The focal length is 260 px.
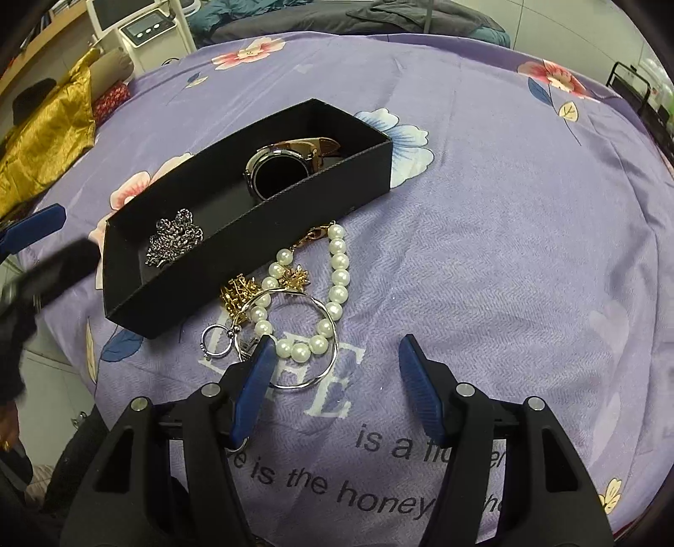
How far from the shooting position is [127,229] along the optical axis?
15.6cm

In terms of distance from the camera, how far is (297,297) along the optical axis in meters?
0.14

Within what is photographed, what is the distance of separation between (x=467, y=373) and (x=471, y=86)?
332 mm

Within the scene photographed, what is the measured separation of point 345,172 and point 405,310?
80 mm

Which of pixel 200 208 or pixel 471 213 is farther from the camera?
pixel 200 208

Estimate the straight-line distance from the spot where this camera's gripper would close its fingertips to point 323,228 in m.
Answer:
0.07

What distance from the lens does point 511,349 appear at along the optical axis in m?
0.11

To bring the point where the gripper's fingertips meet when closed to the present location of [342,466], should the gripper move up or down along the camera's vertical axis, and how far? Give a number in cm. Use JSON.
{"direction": "down", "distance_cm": 5.5}

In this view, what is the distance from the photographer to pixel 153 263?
16.4 centimetres

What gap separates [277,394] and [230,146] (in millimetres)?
172

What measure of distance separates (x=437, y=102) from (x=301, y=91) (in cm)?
16.3

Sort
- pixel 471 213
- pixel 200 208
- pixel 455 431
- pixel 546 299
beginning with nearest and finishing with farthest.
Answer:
pixel 455 431 → pixel 546 299 → pixel 471 213 → pixel 200 208

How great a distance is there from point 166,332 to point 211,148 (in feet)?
0.44

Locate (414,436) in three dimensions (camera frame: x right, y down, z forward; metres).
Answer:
(0.036, 0.075, 0.098)

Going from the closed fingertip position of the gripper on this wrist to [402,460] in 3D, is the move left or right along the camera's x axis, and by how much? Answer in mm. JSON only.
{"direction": "right", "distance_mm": 30}

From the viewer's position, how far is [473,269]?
13.1cm

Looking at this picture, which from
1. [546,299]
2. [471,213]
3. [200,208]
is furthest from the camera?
[200,208]

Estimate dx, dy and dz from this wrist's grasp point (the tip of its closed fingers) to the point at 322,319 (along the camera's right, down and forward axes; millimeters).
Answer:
(-8, -12, 3)

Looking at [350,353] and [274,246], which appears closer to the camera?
[350,353]

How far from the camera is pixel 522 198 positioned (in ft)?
0.49

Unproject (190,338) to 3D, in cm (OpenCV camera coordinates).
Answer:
(-9.0, 4.1, 13.9)

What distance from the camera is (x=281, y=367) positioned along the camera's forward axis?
0.12 meters

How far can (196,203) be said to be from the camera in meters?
0.18

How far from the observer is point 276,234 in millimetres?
140

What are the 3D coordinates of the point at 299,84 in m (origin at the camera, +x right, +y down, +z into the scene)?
(-0.048, -0.249, 0.274)

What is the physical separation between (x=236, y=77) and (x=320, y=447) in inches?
19.36

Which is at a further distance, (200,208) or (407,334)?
(200,208)
